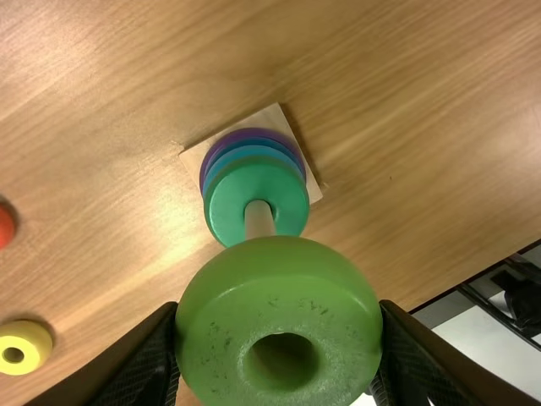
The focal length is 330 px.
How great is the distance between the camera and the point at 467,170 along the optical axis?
0.961ft

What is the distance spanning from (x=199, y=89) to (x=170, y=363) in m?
0.211

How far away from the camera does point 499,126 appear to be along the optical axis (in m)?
0.283

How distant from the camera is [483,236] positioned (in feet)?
1.038

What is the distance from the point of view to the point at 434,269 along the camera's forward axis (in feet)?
1.060

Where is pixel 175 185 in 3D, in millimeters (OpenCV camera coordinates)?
(-81, -13, 272)

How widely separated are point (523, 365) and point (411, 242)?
22.7 centimetres

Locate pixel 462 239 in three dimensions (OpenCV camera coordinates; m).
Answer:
(0.182, 0.037, 0.316)

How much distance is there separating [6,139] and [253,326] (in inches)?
10.63

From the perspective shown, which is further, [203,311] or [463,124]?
[463,124]

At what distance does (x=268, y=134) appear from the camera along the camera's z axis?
0.229 m

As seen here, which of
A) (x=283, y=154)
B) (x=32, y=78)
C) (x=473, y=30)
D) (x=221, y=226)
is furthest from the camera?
(x=473, y=30)

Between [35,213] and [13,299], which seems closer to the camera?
[35,213]

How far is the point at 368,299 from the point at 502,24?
0.937 feet

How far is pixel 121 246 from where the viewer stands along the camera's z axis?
0.932 ft

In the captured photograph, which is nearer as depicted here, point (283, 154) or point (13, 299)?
point (283, 154)

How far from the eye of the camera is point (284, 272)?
76mm

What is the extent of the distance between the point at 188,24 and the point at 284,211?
0.157m

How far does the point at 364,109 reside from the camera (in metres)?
0.267

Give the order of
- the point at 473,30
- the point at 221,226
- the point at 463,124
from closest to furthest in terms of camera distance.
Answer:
the point at 221,226 < the point at 473,30 < the point at 463,124

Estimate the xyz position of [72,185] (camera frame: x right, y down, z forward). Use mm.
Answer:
(-161, -13, 263)

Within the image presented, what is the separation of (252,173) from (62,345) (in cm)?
27.6

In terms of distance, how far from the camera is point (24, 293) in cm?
28.9
